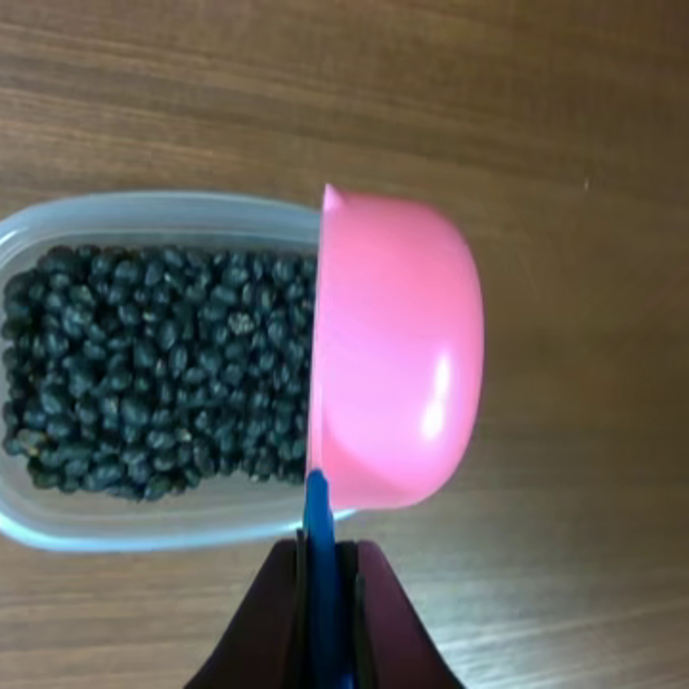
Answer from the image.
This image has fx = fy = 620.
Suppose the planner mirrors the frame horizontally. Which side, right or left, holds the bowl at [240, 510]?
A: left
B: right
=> B: right
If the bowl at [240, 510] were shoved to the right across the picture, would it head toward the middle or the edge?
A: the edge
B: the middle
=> B: the middle
